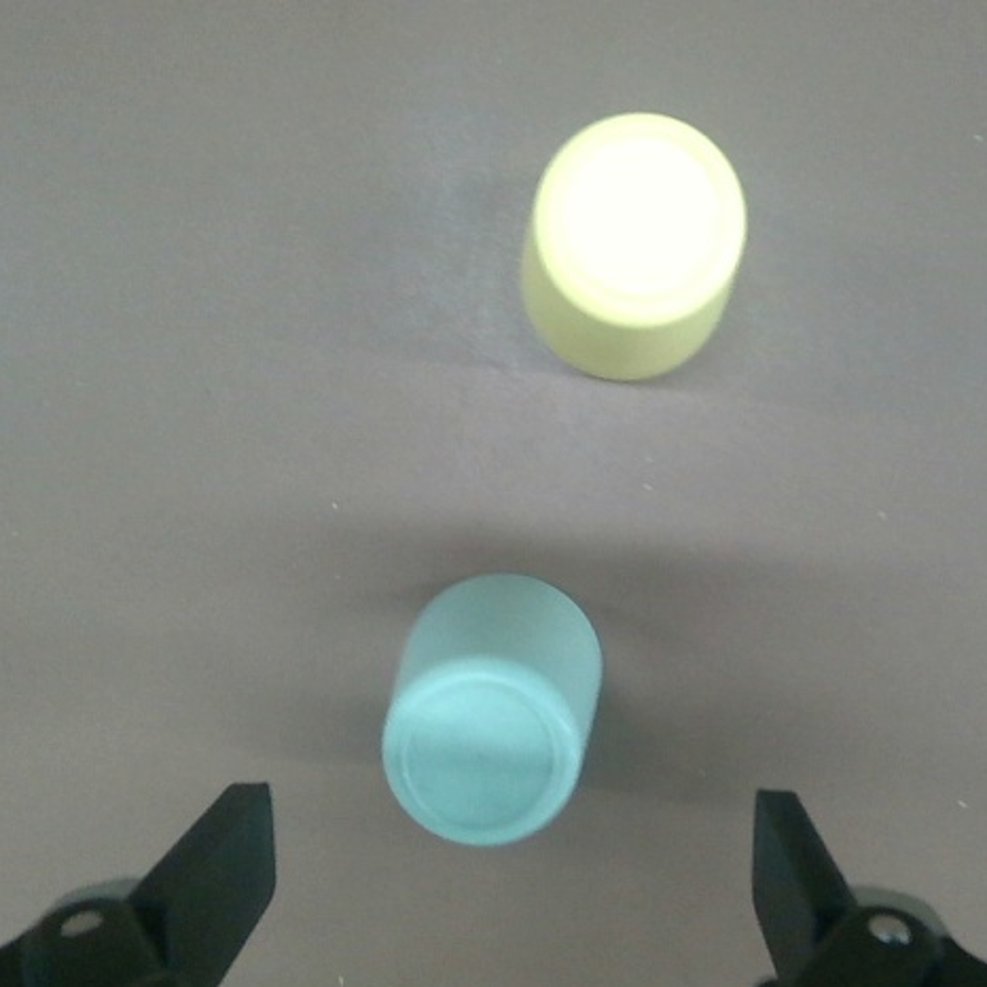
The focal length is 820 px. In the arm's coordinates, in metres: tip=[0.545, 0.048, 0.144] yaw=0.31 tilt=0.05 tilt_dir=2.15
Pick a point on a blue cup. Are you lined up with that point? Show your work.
Blue cup: at (500, 661)
Spot straight below the gripper: (537, 710)
Error right in the picture ≈ -0.011 m
Error up in the picture ≈ 0.013 m
Picture right, in the arm's axes = (cos(yaw), sin(yaw)) = (cos(0.31), sin(0.31)) = (0.952, 0.305)
Picture up, in the arm's axes = (-sin(yaw), cos(yaw)) = (-0.305, 0.952)
Move = error right · picture right + error up · picture up = -0.011 · (0.952, 0.305) + 0.013 · (-0.305, 0.952) = (-0.014, 0.009) m
Target = tip + move = (0.545, 0.048) + (-0.014, 0.009) = (0.531, 0.057) m
Length of the move = √((-0.014)² + 0.009²) = 0.017 m
Lined up (within 0.02 m)? 0.017 < 0.02, so yes
